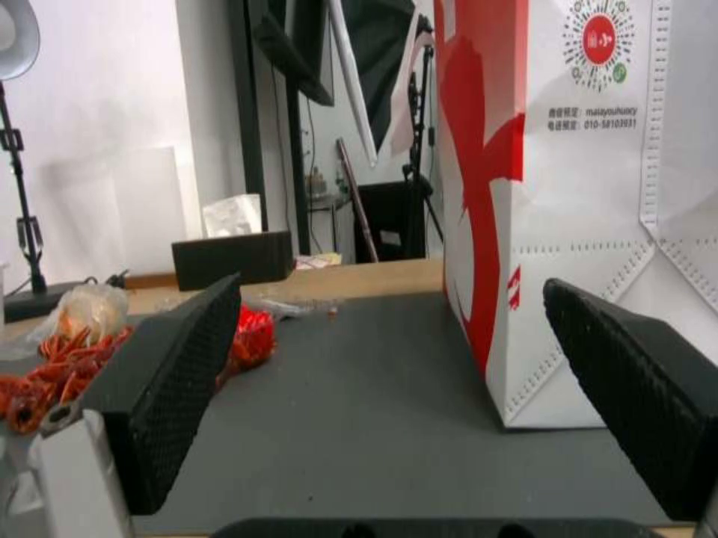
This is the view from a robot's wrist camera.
Query: Say the depth of point <528, 396>. Measure in inches.
Result: 9.6 in
Query: Is it more than 50 in from the camera to point <426, 219>? Reply YES or NO.
Result: YES
Query: Given point <608, 486> and point <342, 459>, return the one farther from the camera.
Result: point <342, 459>
